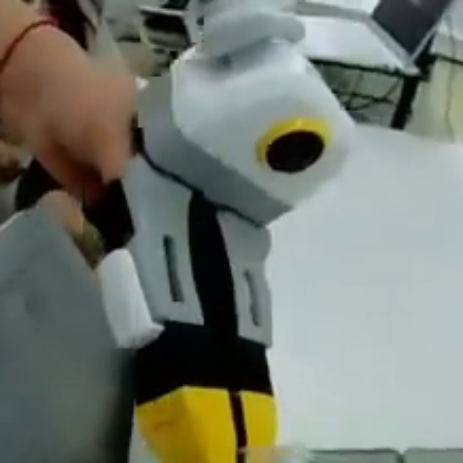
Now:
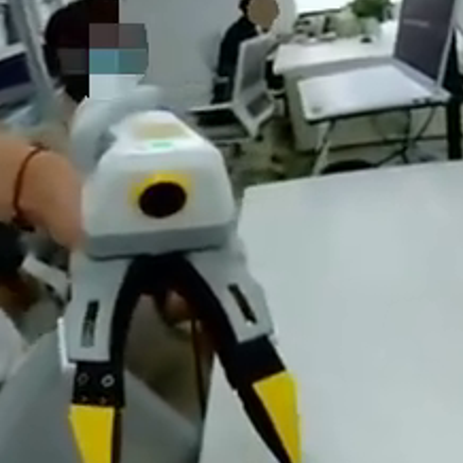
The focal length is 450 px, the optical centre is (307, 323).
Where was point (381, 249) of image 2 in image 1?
[328, 196]
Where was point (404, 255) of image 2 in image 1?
[349, 208]
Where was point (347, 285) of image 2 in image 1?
[293, 222]
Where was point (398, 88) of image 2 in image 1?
[369, 48]
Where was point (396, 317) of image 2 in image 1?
[336, 263]
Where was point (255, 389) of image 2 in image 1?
moved
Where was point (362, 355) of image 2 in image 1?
[303, 292]
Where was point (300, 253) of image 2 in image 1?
hidden
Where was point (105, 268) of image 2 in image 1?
moved
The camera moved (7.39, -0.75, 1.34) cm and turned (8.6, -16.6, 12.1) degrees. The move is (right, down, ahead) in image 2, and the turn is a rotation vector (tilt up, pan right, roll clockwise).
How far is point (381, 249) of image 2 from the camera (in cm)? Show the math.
In image 1: (328, 196)
Lens distortion: small
With the camera's turn undone = (328, 196) rotated by (-8.6, 16.6, -12.1) degrees = (439, 247)
Shift in x = 439 − 381 = 58 px
Pixels from centre = 439 − 307 = 132 px
Depth = (focal length × move right − pixels from centre × move ahead) ÷ shift = (450 × 7.39 − 132 × 1.34) ÷ 58 = (3325.5 − 176.88) ÷ 58 = 3148.62 ÷ 58 = 54.3 cm
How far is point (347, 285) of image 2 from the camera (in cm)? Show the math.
In image 1: (293, 222)
Lens distortion: small
With the camera's turn undone = (293, 222) rotated by (-8.6, 16.6, -12.1) degrees = (410, 281)
Shift in x = 410 − 347 = 63 px
Pixels from centre = 410 − 307 = 103 px
Depth = (focal length × move right − pixels from centre × move ahead) ÷ shift = (450 × 7.39 − 103 × 1.34) ÷ 63 = (3325.5 − 138.02) ÷ 63 = 3187.48 ÷ 63 = 50.6 cm
